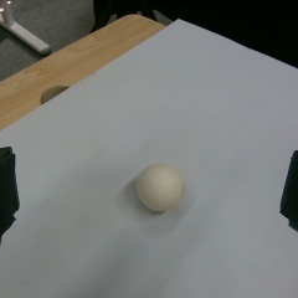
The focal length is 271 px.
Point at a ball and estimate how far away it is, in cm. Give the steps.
Location: (159, 186)
Opposite edges: (143, 205), (177, 170)
Apparent size = √((177 - 143)² + (205 - 170)²) = 49 px
Actual size ≈ 4.0 cm
Depth = focal length · actual size / apparent size = 271 · 4.0 / 49 = 22.1 cm
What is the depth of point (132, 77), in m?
0.350
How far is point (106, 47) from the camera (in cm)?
42.5
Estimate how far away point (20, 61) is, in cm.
139.9
